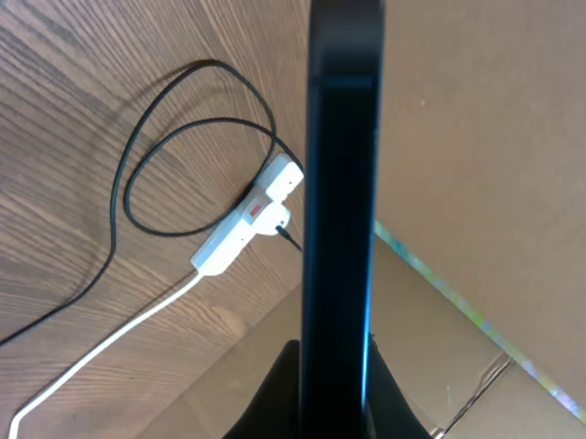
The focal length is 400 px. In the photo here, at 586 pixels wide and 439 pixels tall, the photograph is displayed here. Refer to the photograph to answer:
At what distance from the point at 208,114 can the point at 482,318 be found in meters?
0.732

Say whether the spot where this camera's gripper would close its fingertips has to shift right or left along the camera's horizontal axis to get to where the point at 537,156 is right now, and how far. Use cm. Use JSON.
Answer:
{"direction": "right", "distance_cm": 24.1}

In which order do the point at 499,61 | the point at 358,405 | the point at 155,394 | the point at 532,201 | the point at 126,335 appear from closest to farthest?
the point at 358,405 < the point at 499,61 < the point at 532,201 < the point at 126,335 < the point at 155,394

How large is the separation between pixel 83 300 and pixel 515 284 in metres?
0.615

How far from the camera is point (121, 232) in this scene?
44.2cm

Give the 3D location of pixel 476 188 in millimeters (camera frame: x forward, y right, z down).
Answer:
(507, 241, -41)

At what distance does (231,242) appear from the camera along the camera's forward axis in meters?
0.561

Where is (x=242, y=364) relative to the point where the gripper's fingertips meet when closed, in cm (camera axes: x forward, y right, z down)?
(82.6, -12.0, 30.0)

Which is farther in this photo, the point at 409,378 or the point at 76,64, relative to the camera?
the point at 409,378

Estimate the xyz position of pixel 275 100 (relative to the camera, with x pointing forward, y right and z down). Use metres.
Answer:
(0.469, -0.020, -0.140)

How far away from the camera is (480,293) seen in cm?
75.0

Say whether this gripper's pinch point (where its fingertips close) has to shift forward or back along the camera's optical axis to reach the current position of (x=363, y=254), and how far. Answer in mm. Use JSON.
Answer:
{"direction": "back", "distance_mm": 41}

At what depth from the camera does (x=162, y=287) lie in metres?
0.570

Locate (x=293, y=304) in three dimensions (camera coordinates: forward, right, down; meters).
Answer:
(0.965, 0.003, 0.206)

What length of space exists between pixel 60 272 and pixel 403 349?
2.326 ft

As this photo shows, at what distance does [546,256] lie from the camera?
49.2 centimetres

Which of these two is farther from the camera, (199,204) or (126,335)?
(126,335)

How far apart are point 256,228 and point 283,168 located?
0.088 metres

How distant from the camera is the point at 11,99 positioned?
0.285 m

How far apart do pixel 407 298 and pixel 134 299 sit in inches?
24.26

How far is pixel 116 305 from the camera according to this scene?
52.4 cm

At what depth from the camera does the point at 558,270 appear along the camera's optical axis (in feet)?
1.617

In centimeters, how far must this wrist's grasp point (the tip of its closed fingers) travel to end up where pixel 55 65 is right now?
29.6

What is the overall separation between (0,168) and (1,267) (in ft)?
0.359

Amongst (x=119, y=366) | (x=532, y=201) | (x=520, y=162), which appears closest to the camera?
(x=520, y=162)

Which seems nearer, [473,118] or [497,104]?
[497,104]

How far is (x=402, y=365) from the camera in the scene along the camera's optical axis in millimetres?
865
